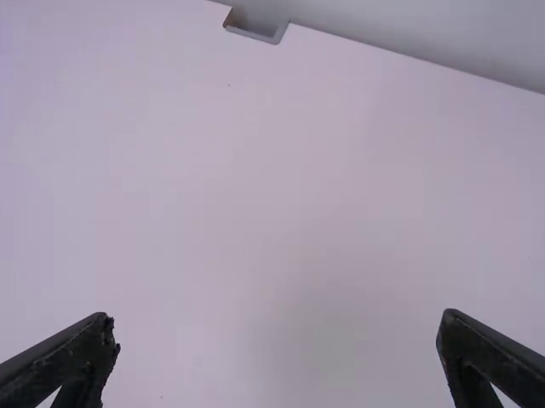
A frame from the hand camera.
(1) pointing at the small grey bracket: required horizontal and vertical move
A) right 1.5 inches, then down 3.8 inches
B) left 1.5 inches, then up 3.8 inches
C) right 1.5 inches, then up 3.8 inches
D) left 1.5 inches, then down 3.8 inches
Solution: B
(2) Distance the end effector must still advance to draw level with the small grey bracket?
A) 21.4 inches
B) 13.1 inches
Solution: B
